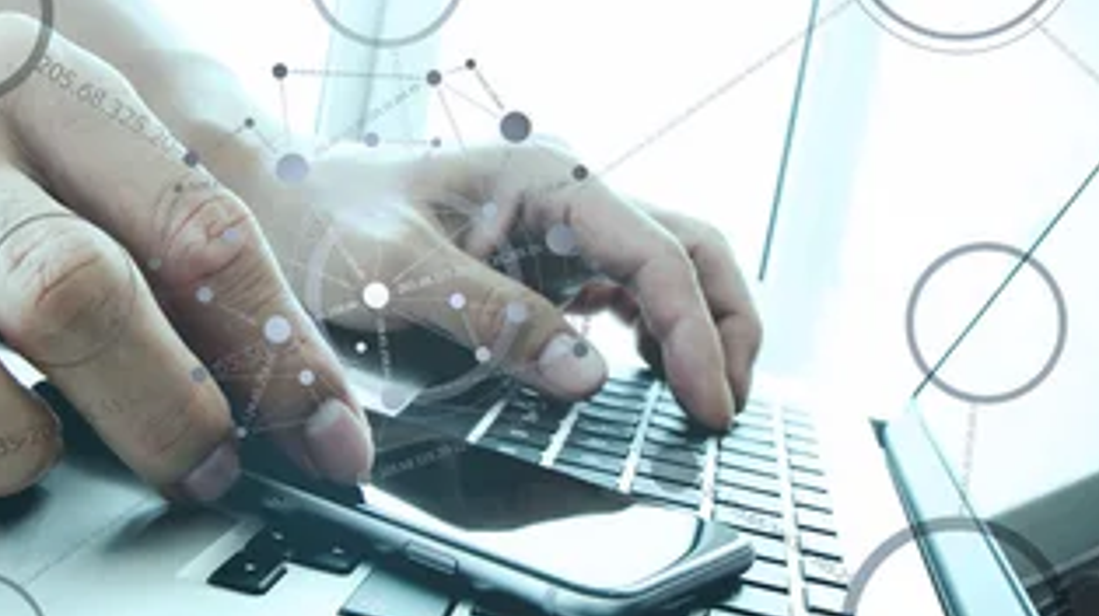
- Distance of point <145, 169> relative to the smartphone at <512, 530>? (Unit: centimetres) Leave out the unit.
= 8.7
- Estimate how far point <267, 383> lies from point <327, 449> in the physical scene. (Unit: centimetres) Leave out the unit.
= 1.5
- i need the depth for the smartphone at <512, 530>
(Unit: centimetres) Leave out the unit.
= 20.2
- What is the distance between the camera and point <29, 82>? (Unit: centimetres) Leave out the unit.
= 21.6
- depth of point <145, 169>
(Unit: centimetres) Leave out the unit.
= 21.3
